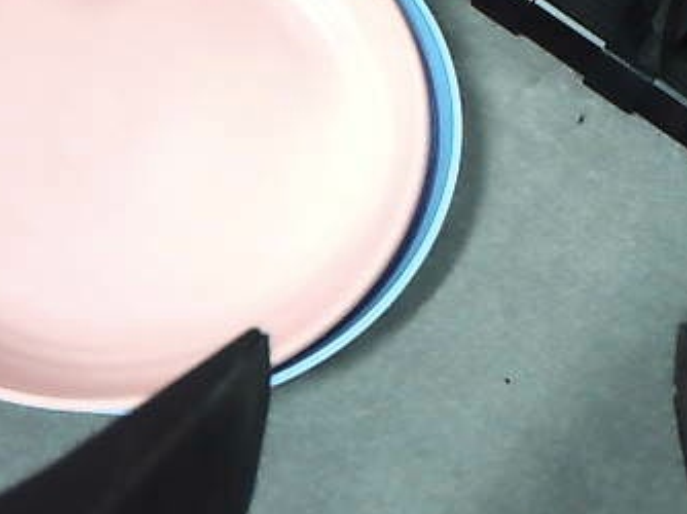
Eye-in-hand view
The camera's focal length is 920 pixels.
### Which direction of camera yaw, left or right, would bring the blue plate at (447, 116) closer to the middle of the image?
right

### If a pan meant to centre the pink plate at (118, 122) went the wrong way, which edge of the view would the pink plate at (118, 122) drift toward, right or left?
left

